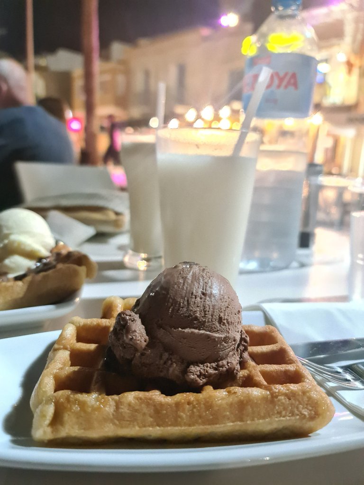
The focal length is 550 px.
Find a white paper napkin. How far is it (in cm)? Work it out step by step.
Position in the image: (68, 229)
Endpoints: (45, 218), (88, 238)
Size in pixels = √((88 - 45)² + (238 - 218)²) = 47 px
Actual size ≈ 5.4 cm
Distance from the camera = focal length × actual size / size in pixels = 550 × 5.4 / 47 = 63.2 cm
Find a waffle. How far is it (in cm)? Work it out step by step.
Position in the image: (176, 416)
Endpoints: (35, 389), (329, 401)
Size in pixels = √((329 - 35)² + (401 - 389)²) = 294 px
Actual size ≈ 15.1 cm
Distance from the camera = focal length × actual size / size in pixels = 550 × 15.1 / 294 = 28.2 cm
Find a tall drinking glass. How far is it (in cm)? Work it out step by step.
Position in the image: (204, 196)
Endpoints: (203, 129), (212, 269)
Size in pixels = √((212 - 203)² + (269 - 129)²) = 140 px
Actual size ≈ 11.1 cm
Distance from the camera = focal length × actual size / size in pixels = 550 × 11.1 / 140 = 43.6 cm
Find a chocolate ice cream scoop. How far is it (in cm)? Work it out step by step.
Position in the image: (186, 328)
Endpoints: (116, 357), (241, 307)
Size in pixels = √((241 - 116)² + (357 - 307)²) = 135 px
Actual size ≈ 7.4 cm
Distance from the camera = focal length × actual size / size in pixels = 550 × 7.4 / 135 = 30.1 cm
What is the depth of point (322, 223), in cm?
65.3
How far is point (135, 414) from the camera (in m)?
0.276
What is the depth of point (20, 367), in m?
0.312
